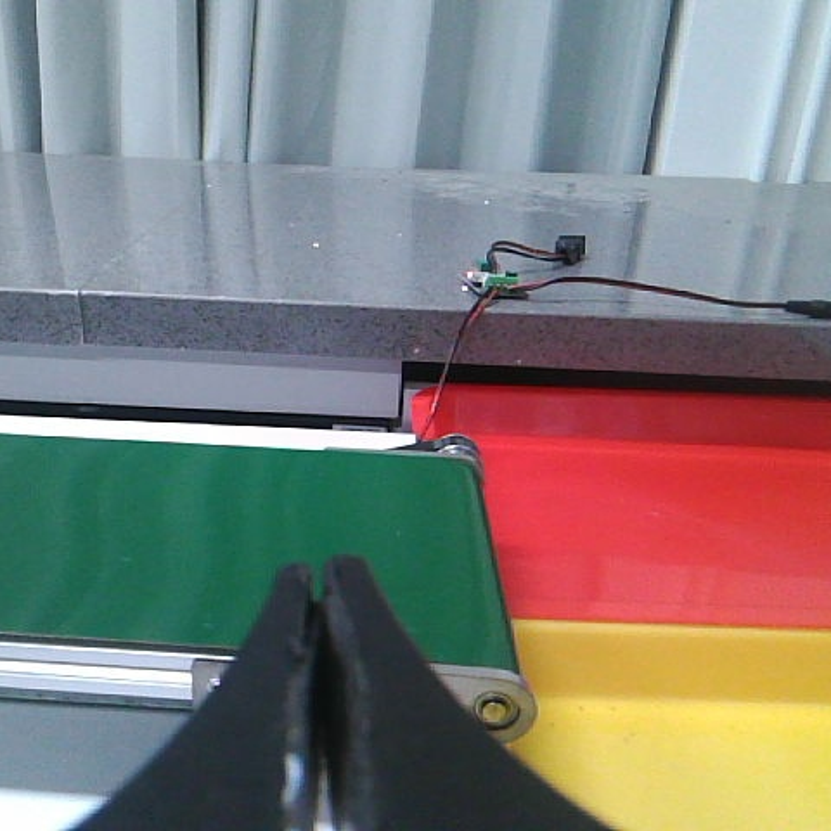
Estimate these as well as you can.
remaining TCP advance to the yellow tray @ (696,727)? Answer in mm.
approximately 186 mm
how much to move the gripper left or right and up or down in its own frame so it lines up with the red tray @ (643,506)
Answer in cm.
19.3 cm to the right, 17.3 cm down
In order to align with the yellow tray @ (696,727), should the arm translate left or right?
right
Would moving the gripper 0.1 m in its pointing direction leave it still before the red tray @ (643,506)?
yes
